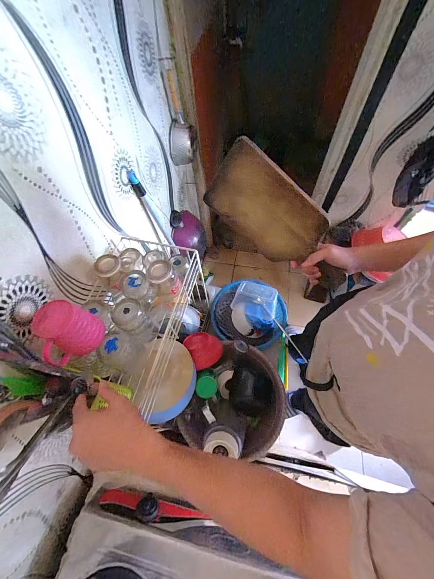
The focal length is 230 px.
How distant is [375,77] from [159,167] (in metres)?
0.76

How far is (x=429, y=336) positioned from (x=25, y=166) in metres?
0.59

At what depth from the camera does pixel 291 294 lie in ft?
5.14

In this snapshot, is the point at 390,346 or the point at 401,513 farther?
the point at 390,346

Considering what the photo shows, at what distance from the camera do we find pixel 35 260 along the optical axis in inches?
16.91

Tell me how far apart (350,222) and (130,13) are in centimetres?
118.1

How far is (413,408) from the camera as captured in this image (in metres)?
0.21

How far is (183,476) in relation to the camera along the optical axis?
0.945 feet

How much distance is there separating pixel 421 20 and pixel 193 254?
2.817 ft

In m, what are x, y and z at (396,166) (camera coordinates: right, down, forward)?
(0.742, -0.508, 0.961)

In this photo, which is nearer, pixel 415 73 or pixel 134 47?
pixel 134 47

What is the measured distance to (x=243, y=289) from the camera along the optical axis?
0.86 meters

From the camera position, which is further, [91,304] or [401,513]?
[91,304]

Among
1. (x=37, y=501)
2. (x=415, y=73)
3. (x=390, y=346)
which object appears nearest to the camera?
(x=390, y=346)

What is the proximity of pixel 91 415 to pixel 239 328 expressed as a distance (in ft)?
2.02

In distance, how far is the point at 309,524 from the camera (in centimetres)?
25.6

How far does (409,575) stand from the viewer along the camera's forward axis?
0.17 metres

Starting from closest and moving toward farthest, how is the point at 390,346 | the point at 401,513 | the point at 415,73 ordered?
the point at 401,513
the point at 390,346
the point at 415,73

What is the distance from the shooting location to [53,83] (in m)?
0.42

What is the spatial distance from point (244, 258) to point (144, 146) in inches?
45.08

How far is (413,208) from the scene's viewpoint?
110.4cm

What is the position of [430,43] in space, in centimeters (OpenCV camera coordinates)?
(59.7, -68.7, 65.0)

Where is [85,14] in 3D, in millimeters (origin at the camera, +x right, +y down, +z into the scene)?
(-258, -541, 458)
